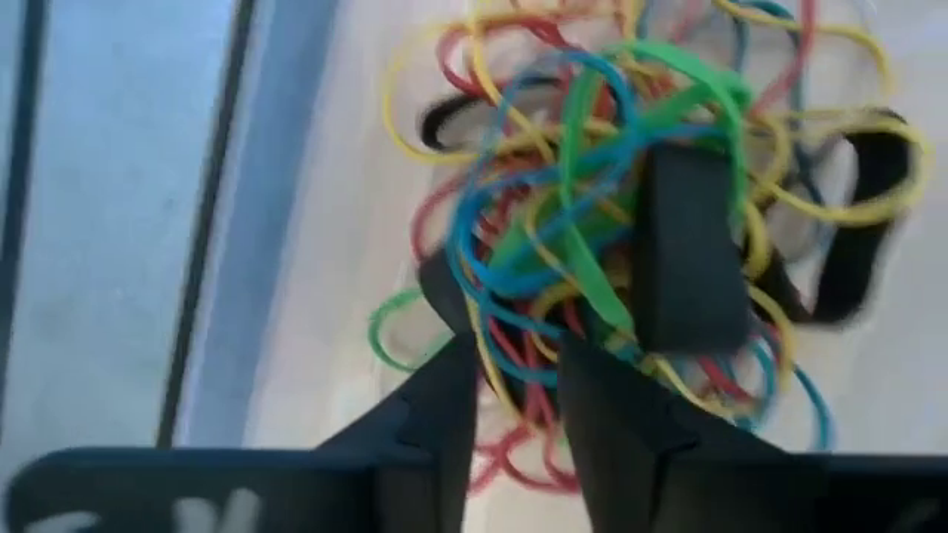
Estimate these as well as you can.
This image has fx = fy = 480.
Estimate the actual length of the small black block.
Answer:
4.1cm
